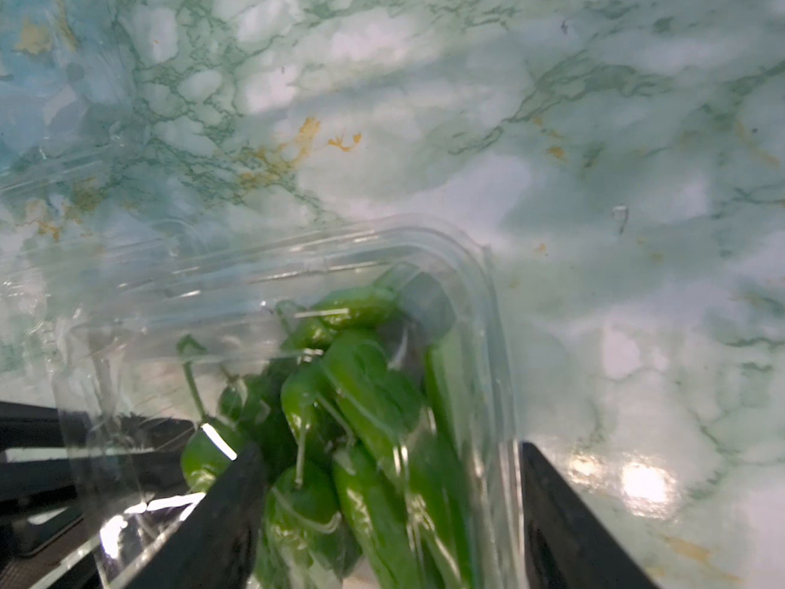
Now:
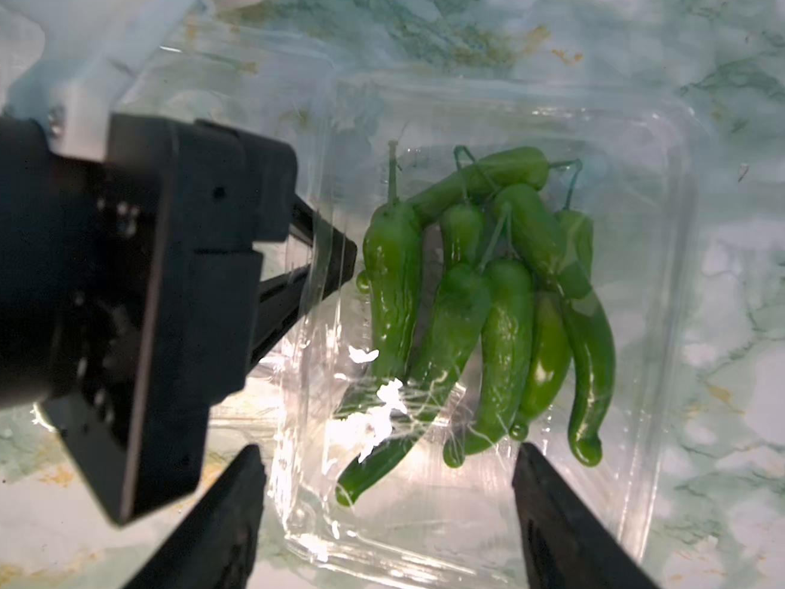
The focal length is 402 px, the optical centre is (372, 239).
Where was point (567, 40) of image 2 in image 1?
[338, 123]
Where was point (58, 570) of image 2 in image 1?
out of view
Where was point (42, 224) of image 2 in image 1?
moved
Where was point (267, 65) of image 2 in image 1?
[106, 246]
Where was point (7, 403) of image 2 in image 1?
moved
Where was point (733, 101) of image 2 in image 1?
[575, 121]
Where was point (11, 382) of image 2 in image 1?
moved
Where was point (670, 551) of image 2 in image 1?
out of view
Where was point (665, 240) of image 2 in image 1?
[532, 341]
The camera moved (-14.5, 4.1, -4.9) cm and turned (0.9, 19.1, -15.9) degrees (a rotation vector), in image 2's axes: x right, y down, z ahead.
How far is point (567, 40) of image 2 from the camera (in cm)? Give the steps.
Match in image 1: (338, 123)
Lens distortion: small, but non-square pixels can throw off triangulation
Depth by eye ~ 19.4 cm
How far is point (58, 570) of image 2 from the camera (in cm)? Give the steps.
Match in image 1: out of view, so can't triangulate
Depth by eye ~ 22.1 cm
